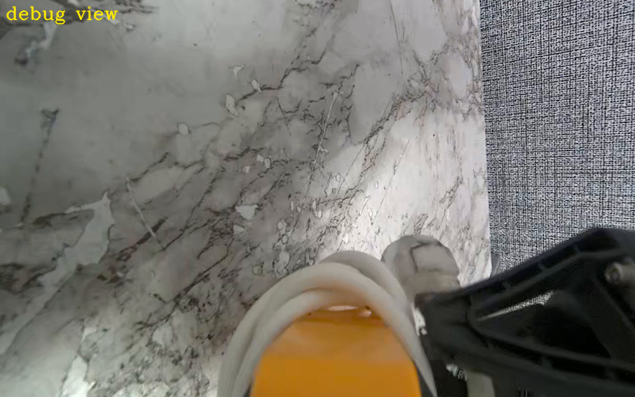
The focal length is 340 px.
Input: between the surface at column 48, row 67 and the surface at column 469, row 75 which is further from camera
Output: the surface at column 469, row 75
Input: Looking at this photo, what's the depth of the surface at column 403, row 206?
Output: around 29.9 cm
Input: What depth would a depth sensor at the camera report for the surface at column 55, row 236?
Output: around 10.0 cm
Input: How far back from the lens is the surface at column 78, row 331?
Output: around 10.7 cm
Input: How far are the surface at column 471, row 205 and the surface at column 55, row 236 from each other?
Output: around 49.7 cm
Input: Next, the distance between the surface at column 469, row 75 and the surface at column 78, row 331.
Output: around 49.3 cm
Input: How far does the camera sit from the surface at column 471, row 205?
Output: around 49.7 cm
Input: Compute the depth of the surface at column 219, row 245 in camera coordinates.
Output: around 14.6 cm
